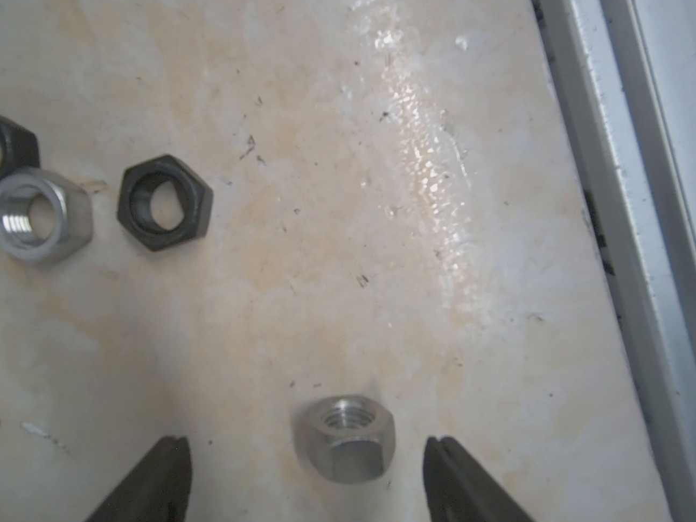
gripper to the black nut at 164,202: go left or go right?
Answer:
left
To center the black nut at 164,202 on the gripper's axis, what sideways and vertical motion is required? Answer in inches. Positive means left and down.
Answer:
[1.6, -1.9]
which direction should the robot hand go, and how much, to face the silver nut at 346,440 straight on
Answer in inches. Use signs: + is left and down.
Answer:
[-0.5, -0.1]
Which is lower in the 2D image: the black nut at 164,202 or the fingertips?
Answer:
the fingertips
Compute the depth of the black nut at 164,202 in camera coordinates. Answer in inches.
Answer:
4.5
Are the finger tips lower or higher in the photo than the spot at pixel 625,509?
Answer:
higher
